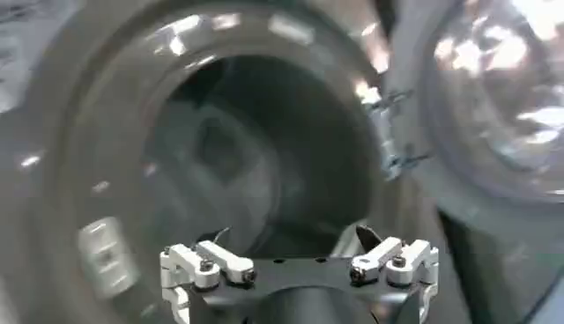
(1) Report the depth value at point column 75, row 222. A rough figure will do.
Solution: Approx. 0.31m
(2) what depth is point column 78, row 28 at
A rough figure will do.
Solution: Approx. 0.32m
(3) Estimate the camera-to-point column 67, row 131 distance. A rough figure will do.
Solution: Approx. 0.31m
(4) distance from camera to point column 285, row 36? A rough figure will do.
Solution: Approx. 0.48m
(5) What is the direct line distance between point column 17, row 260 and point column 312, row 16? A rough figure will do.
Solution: Approx. 0.50m
